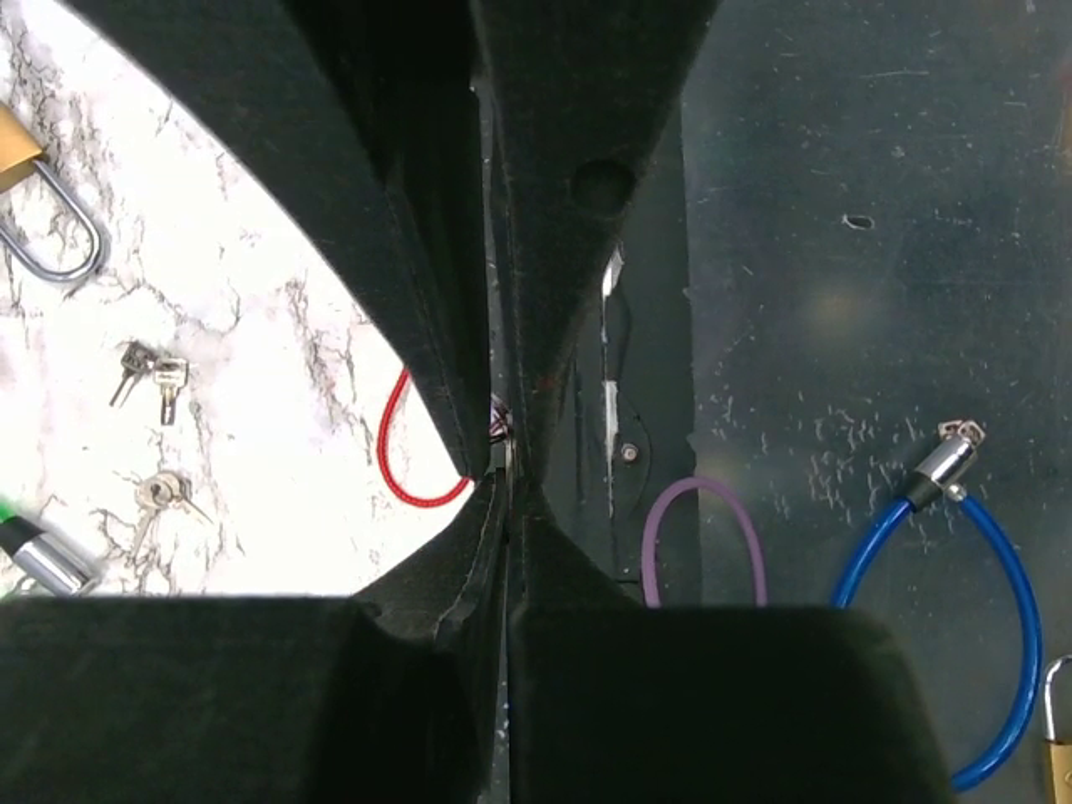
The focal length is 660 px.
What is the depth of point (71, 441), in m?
0.39
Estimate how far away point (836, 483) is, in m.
0.47
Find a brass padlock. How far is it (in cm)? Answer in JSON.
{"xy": [30, 163], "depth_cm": 38.2}
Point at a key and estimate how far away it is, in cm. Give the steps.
Location: (139, 359)
Edges: (111, 406), (146, 347)
Span in pixels = sqrt((146 - 111)**2 + (406 - 347)**2) = 69 px
Physical span ~ 4.1 cm
Distance from the camera = focal length * physical span / span in pixels = 660 * 4.1 / 69 = 39.2 cm
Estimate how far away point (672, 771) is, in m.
0.03
